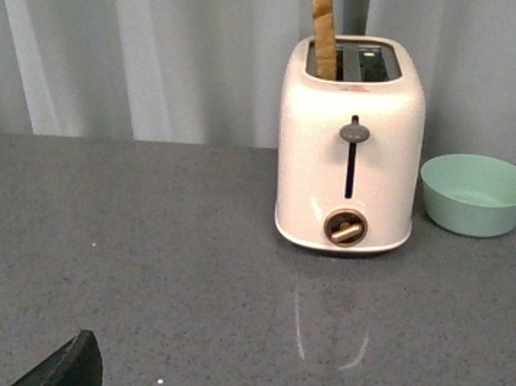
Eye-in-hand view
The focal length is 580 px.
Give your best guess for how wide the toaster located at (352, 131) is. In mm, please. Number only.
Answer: 123
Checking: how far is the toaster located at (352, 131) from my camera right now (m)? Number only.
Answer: 0.468
